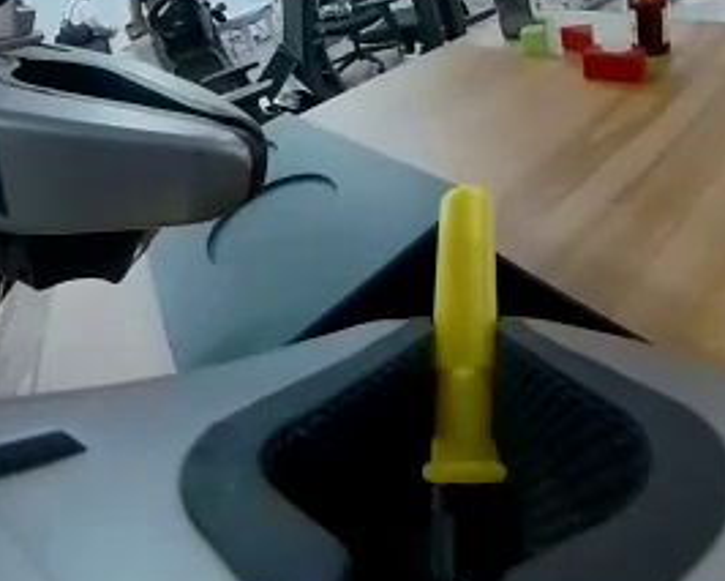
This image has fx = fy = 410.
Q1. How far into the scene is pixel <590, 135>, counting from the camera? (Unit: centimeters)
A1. Roughly 28.8 cm from the viewpoint.

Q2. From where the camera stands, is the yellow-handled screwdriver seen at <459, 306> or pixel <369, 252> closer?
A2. The yellow-handled screwdriver seen at <459, 306> sits closer.

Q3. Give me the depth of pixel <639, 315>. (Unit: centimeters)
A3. Roughly 18.8 cm from the viewpoint.

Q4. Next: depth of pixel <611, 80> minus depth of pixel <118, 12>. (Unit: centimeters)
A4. -410.9 cm, approximately.

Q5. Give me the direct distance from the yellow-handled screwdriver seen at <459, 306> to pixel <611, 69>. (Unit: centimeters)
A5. The distance is about 36.0 cm.

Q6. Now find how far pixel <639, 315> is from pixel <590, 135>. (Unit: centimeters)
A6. It's about 18.0 cm.

